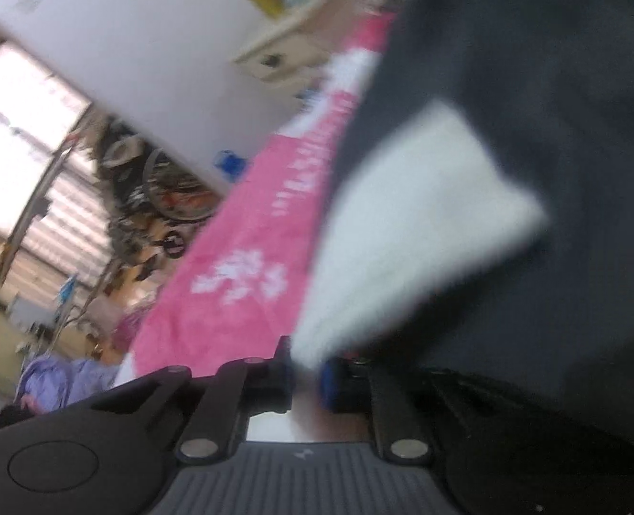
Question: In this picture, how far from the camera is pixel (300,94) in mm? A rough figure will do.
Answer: The distance between the lens and pixel (300,94) is 1269 mm.

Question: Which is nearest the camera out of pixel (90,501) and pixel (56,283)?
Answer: Between pixel (90,501) and pixel (56,283), the one closer to the camera is pixel (90,501).

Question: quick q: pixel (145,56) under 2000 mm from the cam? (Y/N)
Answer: Y

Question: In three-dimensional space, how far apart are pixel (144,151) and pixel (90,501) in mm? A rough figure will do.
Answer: The direct distance between pixel (144,151) and pixel (90,501) works out to 1731 mm.

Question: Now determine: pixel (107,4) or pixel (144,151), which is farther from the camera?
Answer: Of the two, pixel (107,4) and pixel (144,151), the farther is pixel (144,151).

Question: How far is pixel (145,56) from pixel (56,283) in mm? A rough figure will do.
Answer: A straight line from pixel (145,56) to pixel (56,283) would be 2164 mm long.

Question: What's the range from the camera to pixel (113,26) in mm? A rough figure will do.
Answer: In this image, the depth of pixel (113,26) is roughly 924 mm.

